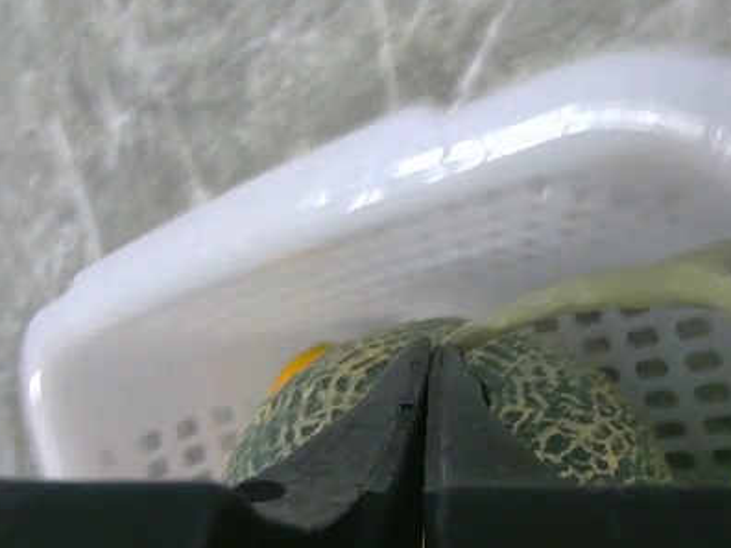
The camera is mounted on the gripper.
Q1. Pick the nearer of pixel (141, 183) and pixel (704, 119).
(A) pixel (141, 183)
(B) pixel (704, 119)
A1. (B)

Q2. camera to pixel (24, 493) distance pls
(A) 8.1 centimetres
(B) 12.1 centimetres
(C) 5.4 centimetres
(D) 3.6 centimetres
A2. (D)

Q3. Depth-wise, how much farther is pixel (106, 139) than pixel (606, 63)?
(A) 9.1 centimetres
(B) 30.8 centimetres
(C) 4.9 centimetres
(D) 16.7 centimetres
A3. (B)

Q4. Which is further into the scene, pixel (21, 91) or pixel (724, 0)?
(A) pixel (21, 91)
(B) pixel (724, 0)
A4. (A)

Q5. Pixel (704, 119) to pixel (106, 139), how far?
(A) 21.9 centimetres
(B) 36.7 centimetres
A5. (B)

